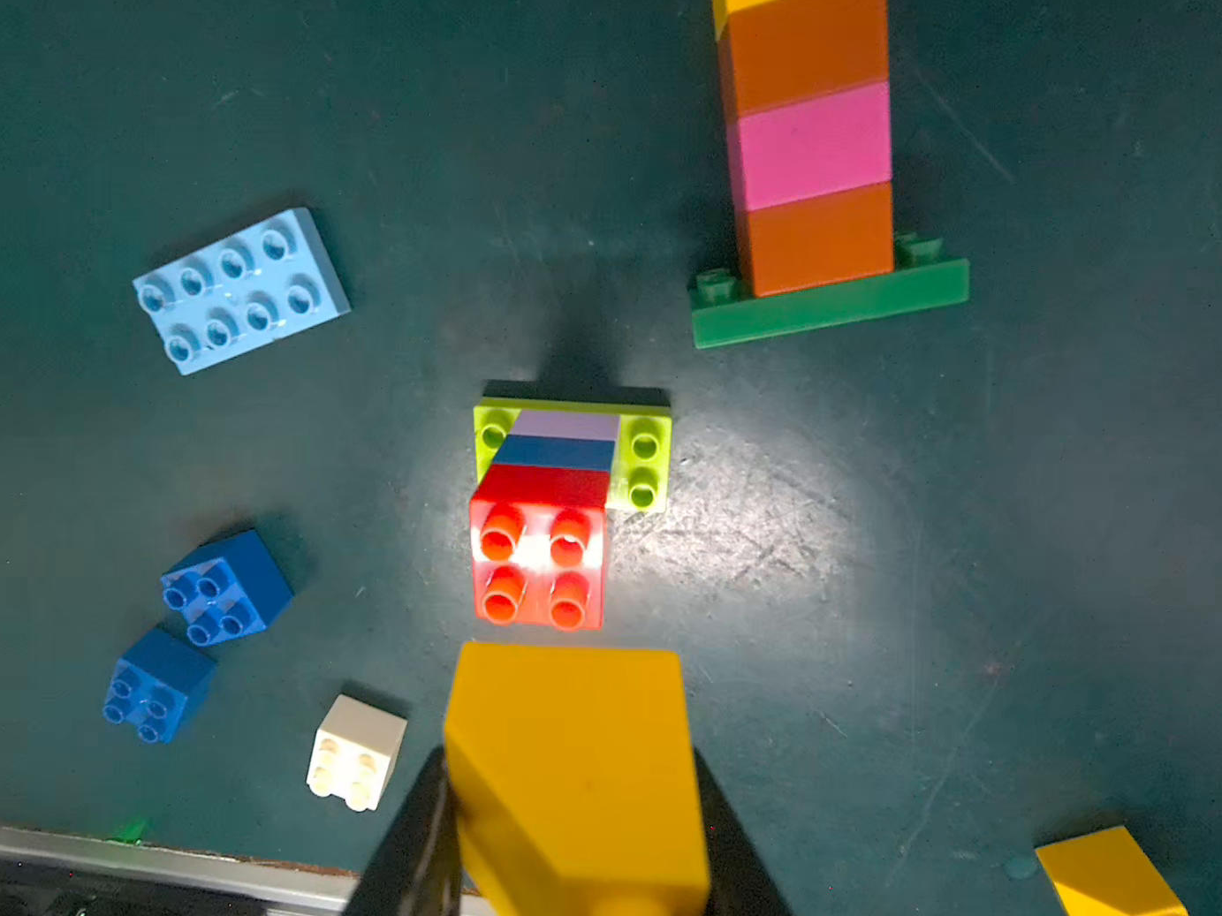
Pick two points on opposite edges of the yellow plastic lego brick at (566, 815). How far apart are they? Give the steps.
Physical span ~ 3.1 cm
Opposite edges: (458, 830), (698, 797)
Apparent span = sqrt((698 - 458)**2 + (830 - 797)**2) = 242 px
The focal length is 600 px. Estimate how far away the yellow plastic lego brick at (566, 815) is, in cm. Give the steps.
Distance = focal length * physical span / apparent span = 600 * 3.1 / 242 = 7.7 cm
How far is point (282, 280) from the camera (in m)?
0.190
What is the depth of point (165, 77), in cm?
18.5
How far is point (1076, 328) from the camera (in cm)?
16.7
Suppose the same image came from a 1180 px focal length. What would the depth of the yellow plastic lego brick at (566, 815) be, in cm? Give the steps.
Distance = focal length * physical span / apparent span = 1180 * 3.1 / 242 = 15.1 cm
